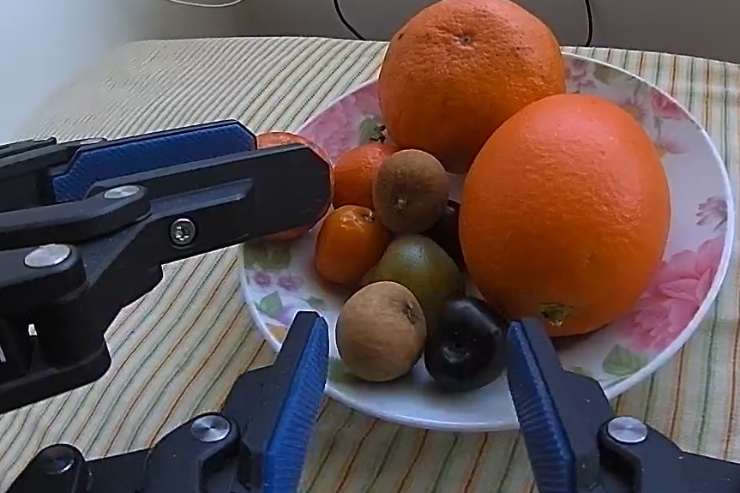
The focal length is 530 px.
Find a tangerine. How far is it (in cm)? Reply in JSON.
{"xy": [349, 243], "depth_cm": 17.1}
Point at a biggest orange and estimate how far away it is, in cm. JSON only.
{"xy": [463, 65], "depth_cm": 17.8}
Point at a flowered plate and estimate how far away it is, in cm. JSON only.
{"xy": [282, 282], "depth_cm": 17.5}
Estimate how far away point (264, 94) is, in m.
0.318
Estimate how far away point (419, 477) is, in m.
0.141
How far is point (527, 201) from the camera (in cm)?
13.2
